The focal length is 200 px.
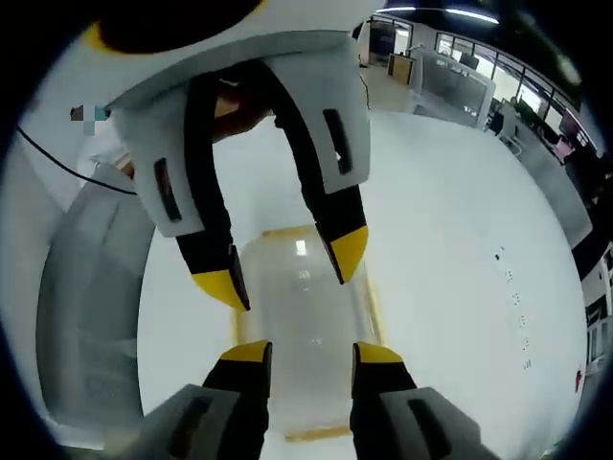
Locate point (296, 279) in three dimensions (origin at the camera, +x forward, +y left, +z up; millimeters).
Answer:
(239, 14, -41)

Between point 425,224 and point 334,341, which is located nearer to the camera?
point 334,341

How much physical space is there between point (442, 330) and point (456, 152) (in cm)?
45.6

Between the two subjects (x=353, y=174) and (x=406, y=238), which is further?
(x=406, y=238)

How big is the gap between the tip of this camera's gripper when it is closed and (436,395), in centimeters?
8.9

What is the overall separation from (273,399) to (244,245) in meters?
0.198

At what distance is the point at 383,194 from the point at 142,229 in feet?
1.446

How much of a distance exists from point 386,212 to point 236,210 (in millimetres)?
232

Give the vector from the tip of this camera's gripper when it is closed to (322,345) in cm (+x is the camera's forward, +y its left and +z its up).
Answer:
(7.1, -0.4, -5.4)

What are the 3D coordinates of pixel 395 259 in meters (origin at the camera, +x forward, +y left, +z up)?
(0.246, -0.114, -0.019)

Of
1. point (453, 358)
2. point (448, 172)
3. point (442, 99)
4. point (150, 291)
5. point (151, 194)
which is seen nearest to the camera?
point (151, 194)

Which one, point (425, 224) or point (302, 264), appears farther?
point (425, 224)

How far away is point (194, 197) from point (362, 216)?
7.9cm

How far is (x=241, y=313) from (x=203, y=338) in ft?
0.203

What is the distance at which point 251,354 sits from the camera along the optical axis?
0.284 feet

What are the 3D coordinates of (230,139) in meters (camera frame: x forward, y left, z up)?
(0.425, 0.193, 0.263)

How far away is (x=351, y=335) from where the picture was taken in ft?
0.664

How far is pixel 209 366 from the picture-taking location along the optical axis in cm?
18.6

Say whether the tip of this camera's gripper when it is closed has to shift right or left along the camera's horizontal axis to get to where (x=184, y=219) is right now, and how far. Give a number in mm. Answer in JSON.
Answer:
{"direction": "left", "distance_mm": 66}

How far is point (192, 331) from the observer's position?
207 millimetres

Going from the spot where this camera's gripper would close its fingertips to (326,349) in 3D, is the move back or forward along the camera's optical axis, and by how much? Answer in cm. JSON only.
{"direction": "forward", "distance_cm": 6.9}

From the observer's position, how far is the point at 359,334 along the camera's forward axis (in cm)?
20.2

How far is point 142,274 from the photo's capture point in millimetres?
266

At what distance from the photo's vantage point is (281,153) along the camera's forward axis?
14.58 inches

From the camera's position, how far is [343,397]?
0.167m

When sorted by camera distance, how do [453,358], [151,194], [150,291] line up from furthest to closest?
[150,291]
[453,358]
[151,194]

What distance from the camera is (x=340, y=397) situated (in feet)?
0.549
